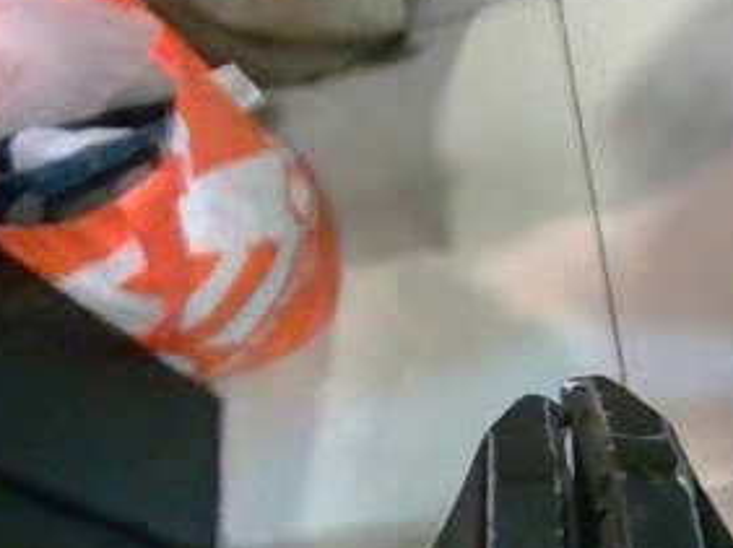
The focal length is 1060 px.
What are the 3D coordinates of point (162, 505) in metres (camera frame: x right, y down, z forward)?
(-0.152, 0.176, 0.817)

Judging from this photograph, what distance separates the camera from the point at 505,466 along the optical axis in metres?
0.084

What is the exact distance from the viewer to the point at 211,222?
746 mm

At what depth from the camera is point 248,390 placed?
94.7 centimetres

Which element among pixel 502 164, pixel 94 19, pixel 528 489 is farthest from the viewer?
pixel 502 164

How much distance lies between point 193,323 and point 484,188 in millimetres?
295

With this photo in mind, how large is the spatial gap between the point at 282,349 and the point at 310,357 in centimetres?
2.8

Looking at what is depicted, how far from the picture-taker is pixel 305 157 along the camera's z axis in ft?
3.418

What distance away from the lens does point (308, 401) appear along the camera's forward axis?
92.2 cm

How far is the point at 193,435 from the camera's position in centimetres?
88.3

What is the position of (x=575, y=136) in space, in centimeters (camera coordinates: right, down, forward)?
(18.9, -12.4, 94.3)

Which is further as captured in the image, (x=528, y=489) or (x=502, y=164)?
(x=502, y=164)

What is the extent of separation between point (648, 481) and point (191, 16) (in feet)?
2.774

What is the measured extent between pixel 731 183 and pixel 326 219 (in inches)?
13.78

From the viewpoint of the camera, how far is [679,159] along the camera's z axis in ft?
2.945

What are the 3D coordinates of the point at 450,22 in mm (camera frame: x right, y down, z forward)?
(85, -249, 1055)

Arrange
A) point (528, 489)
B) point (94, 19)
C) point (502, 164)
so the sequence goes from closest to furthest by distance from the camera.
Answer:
point (528, 489)
point (94, 19)
point (502, 164)

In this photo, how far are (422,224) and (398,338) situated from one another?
0.112 meters

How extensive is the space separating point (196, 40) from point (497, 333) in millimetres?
352

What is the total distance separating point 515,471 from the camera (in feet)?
0.273

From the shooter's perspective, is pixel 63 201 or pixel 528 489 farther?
pixel 63 201

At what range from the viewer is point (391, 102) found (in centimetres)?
103.5
